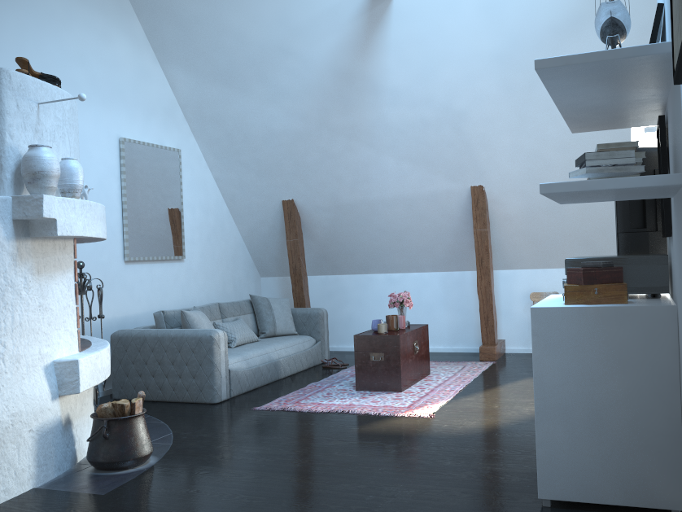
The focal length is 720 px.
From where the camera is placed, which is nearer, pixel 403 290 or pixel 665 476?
pixel 665 476

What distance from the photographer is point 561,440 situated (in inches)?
129

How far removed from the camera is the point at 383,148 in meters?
7.56

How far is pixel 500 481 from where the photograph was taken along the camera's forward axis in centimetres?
370

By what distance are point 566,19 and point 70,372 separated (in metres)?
4.83

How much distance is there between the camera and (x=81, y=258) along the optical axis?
6438 mm

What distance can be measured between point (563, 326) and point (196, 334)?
361 cm

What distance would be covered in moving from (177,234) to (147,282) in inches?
27.2

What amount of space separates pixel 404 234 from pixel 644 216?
444 cm

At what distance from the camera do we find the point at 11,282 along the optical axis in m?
3.96

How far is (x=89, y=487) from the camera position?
3922 millimetres

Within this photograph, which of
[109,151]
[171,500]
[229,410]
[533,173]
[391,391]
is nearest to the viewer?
[171,500]

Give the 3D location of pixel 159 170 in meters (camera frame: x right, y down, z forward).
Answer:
(-1.87, -0.88, 7.48)

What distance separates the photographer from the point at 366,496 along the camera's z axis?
3555mm

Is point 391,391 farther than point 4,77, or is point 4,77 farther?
point 391,391

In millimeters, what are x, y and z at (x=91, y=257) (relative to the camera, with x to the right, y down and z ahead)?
(-2253, 15, 6554)

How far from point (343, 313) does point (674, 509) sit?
610 cm

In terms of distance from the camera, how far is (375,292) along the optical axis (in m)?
8.85

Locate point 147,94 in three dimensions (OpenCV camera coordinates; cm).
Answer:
(-197, -165, 740)

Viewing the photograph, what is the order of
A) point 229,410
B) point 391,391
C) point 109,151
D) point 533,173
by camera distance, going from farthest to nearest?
point 533,173, point 109,151, point 391,391, point 229,410

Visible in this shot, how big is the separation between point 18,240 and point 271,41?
3.81m

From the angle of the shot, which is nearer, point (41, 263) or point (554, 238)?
point (41, 263)

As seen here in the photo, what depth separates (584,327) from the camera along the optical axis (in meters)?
3.22
